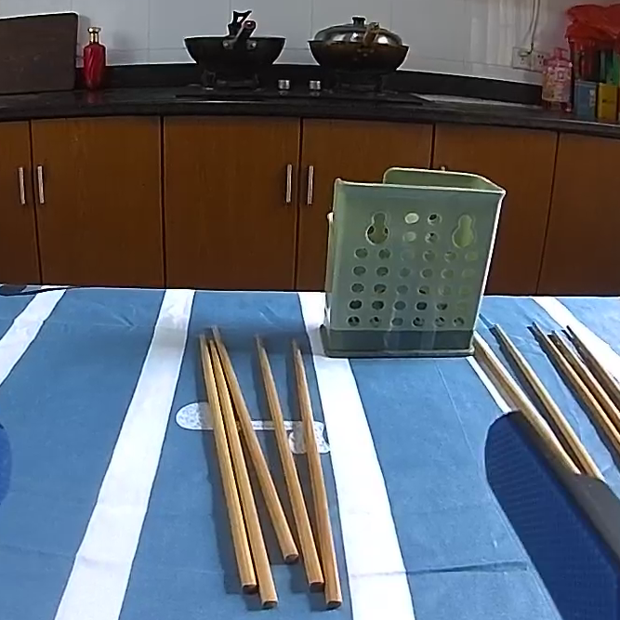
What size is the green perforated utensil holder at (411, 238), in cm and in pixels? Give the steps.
Actual size: about 15.7 cm
Edges: (408, 355), (418, 169)
Size in the image = sqrt((418 - 408)^2 + (355 - 169)^2) = 186 px
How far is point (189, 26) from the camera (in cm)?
196.4
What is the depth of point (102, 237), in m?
1.621
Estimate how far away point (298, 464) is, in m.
0.330
